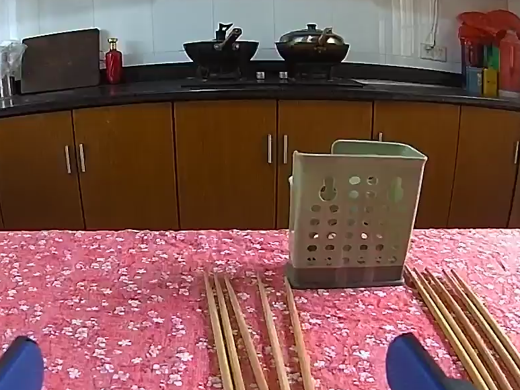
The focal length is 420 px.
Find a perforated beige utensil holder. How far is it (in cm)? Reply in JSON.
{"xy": [354, 198], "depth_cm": 38.6}
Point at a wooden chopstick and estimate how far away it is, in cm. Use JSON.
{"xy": [294, 319], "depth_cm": 36.7}
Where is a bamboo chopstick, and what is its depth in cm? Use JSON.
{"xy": [243, 325], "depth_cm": 36.2}
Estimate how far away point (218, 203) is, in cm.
160.1
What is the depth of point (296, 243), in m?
0.412
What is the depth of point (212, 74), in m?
1.679
